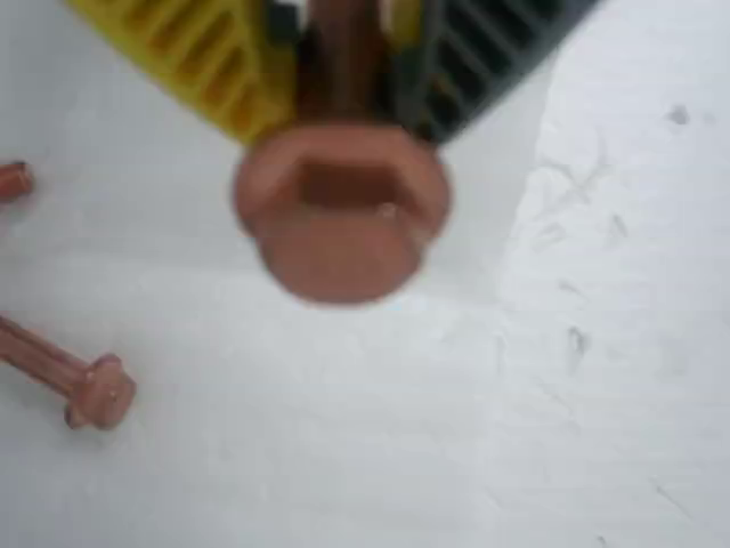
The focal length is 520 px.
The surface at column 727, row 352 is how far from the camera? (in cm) 27
